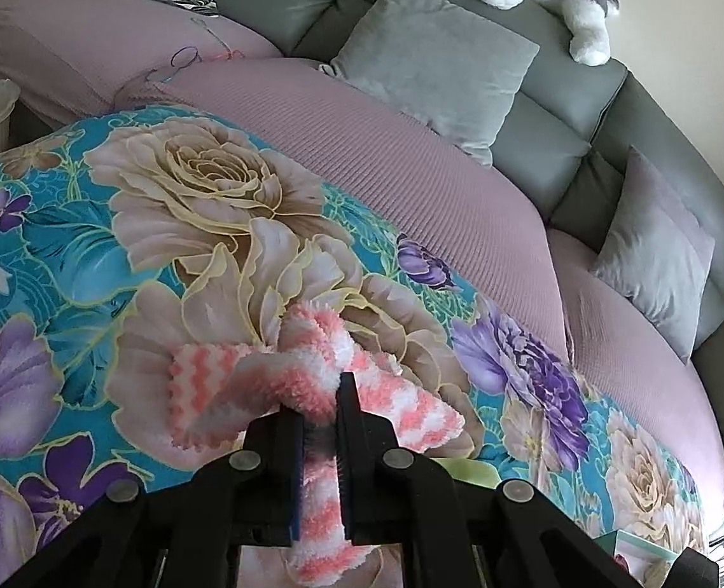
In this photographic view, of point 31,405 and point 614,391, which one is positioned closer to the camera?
point 31,405

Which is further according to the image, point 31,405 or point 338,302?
point 338,302

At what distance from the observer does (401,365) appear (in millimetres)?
295

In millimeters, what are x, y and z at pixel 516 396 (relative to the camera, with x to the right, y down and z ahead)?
(146, 96, 339)

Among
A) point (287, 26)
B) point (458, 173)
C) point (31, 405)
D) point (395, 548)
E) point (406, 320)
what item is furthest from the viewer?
point (287, 26)

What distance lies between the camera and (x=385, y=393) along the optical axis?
13.2 centimetres

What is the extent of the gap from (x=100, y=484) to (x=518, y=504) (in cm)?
17.9

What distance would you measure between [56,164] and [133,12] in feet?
2.149

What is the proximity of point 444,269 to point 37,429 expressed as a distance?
0.388 metres

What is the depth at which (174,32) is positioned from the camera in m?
0.579

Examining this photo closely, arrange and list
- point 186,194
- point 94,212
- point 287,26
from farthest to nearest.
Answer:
1. point 287,26
2. point 186,194
3. point 94,212

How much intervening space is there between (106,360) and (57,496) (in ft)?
0.273

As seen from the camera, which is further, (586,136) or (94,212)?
(586,136)

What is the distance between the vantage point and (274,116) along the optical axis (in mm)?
479

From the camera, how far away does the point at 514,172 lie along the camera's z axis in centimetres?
87.4

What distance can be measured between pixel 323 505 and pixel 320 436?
27 mm

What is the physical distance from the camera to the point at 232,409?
110mm

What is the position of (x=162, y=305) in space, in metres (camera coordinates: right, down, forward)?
(-0.121, 0.008, 0.217)

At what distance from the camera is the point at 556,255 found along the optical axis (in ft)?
2.639

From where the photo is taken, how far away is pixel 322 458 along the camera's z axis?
0.343ft

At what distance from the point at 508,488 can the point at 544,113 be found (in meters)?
1.033

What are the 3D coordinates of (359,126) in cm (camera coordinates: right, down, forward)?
(0.0, -26.4, 57.7)

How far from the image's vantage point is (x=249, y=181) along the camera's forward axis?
0.343 m
